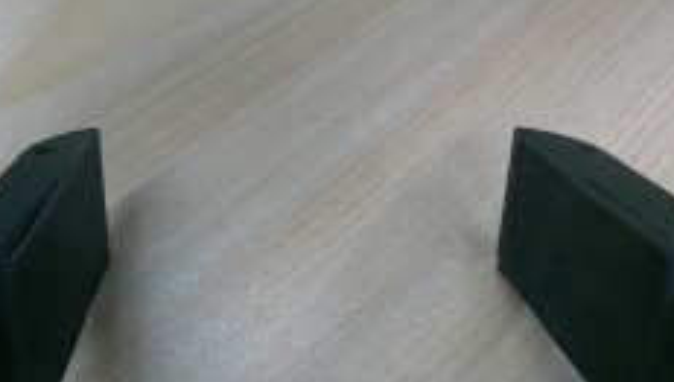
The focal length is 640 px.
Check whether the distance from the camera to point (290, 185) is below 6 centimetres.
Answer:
no
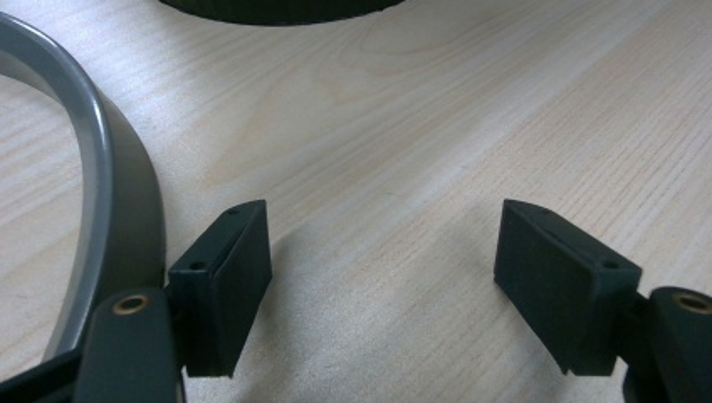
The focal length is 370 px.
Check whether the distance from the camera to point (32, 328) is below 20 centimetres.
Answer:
yes
